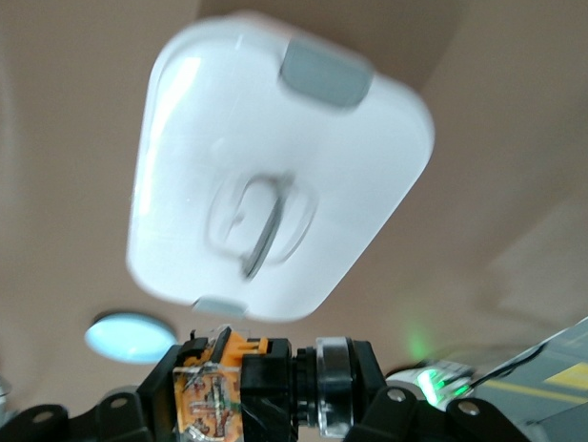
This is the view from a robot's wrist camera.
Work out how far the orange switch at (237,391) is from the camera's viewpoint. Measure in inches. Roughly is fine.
5 in
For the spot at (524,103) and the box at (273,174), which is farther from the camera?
The spot at (524,103)
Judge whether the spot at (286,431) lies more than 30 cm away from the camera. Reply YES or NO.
NO
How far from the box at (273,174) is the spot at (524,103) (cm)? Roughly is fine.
34 cm
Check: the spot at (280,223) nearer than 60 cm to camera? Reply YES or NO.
YES
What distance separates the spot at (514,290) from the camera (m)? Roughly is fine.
0.71 m
